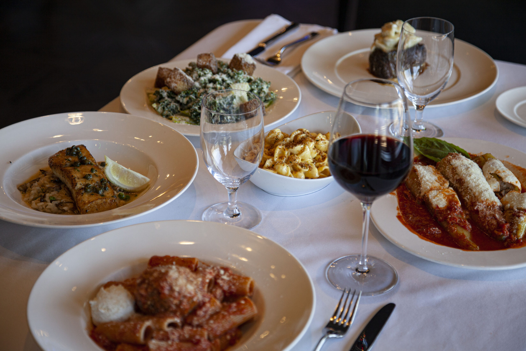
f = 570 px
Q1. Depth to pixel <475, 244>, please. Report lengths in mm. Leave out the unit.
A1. 569

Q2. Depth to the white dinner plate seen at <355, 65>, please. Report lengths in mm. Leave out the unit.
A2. 948

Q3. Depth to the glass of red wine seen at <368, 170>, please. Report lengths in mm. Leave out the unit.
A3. 500

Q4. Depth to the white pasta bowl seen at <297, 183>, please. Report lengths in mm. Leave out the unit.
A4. 622

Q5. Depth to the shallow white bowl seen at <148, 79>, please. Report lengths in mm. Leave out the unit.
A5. 879

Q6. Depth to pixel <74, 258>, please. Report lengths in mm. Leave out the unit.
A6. 527

